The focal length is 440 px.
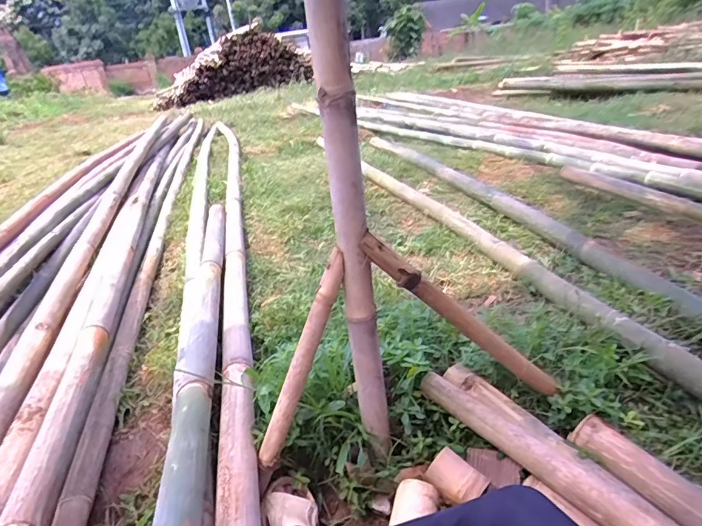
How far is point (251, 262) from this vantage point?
1.668 metres

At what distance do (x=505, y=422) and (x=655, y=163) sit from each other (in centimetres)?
148.6

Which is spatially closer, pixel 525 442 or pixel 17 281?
pixel 525 442

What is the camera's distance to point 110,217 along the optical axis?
6.823 feet

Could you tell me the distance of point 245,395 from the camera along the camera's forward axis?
934 millimetres

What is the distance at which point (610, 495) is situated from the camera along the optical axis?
0.710 meters

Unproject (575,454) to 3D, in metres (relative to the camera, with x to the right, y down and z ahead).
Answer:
(0.417, 0.357, 0.812)

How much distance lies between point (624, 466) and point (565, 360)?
227 mm

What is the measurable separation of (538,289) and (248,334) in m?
0.841

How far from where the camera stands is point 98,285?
1.481 m

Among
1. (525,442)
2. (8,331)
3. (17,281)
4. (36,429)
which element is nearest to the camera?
(525,442)

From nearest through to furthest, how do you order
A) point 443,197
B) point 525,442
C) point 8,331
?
point 525,442 < point 8,331 < point 443,197

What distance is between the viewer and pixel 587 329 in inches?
43.43

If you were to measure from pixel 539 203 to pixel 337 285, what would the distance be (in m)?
1.395

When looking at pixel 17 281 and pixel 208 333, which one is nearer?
pixel 208 333

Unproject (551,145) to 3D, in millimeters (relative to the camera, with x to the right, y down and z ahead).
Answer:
(1040, -612, 2268)

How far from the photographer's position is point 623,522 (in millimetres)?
688

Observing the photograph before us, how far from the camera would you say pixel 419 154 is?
2.444m

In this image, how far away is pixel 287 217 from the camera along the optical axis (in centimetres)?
205.0

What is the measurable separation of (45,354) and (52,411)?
0.324 meters

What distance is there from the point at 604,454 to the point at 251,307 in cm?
96.9

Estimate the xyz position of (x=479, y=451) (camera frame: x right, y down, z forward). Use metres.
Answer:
(0.270, 0.395, 0.917)

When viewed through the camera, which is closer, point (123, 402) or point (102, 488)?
point (102, 488)
